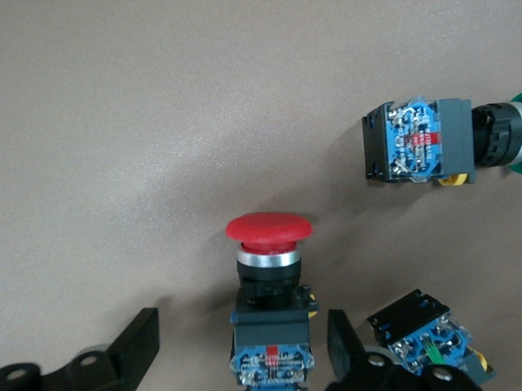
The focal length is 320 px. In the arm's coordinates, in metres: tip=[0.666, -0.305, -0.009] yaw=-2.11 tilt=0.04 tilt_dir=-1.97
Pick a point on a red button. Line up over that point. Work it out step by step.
Red button: at (270, 243)
Spot straight below the gripper: (243, 318)
Gap right in the picture ≈ 0.013 m
Gap up in the picture ≈ 0.045 m
Picture right, in the arm's axes = (cos(yaw), sin(yaw)) = (cos(-2.11), sin(-2.11)) = (-0.513, -0.858)
Picture up, in the arm's axes = (-sin(yaw), cos(yaw)) = (0.858, -0.513)
Move = gap right * picture right + gap up * picture up = 0.013 * (-0.513, -0.858) + 0.045 * (0.858, -0.513) = (0.032, -0.034) m
Target = tip + move = (0.666, -0.305) + (0.032, -0.034) = (0.698, -0.339) m
Length of the move = sqrt(0.032^2 + (-0.034)^2) = 0.047 m
Lined up before moving (within 0.02 m)? 0.047 >= 0.02, so no
